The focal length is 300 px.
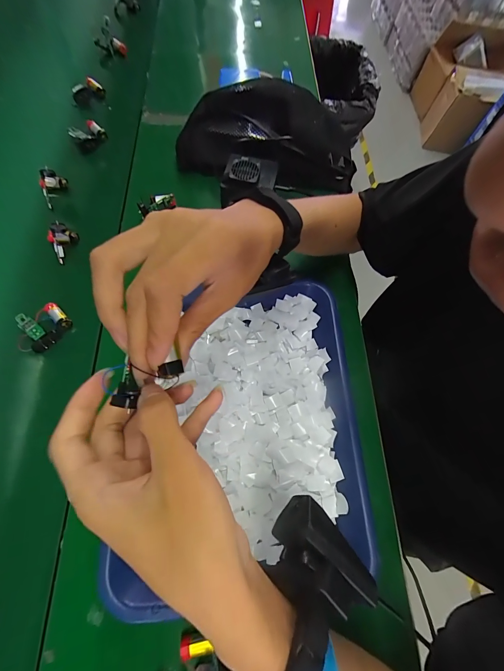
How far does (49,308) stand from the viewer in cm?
37.2

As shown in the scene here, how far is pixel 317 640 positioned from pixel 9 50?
34.80 inches

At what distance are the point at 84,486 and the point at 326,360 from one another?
27.4 cm

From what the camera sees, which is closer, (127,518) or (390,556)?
(127,518)

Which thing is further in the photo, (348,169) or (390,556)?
(348,169)

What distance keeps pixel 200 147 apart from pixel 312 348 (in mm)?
369

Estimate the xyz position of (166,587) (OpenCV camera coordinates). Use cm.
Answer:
(-3.9, 11.5, 13.5)

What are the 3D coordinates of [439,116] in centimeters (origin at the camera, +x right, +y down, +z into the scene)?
(104.9, -123.1, 165.8)

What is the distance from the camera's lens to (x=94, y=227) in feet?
1.65

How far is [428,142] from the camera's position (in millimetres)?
1781

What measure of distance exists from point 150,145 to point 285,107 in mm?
244

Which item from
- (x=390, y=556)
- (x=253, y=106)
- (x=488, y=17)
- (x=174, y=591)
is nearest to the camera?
(x=174, y=591)

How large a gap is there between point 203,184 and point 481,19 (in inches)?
95.02

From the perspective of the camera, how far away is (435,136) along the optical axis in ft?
5.69

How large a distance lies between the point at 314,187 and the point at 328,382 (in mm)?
334

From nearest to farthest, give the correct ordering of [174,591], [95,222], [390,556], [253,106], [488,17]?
[174,591]
[390,556]
[253,106]
[95,222]
[488,17]

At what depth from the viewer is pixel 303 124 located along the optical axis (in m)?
0.55

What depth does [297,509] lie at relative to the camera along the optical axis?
0.19 meters

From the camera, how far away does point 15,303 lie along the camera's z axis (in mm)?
516

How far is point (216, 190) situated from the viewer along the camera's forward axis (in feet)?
1.75

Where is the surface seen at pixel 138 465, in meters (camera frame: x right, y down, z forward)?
(-0.070, 0.080, 0.182)

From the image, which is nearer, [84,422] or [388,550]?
[84,422]

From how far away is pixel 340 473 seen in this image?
30.9 centimetres
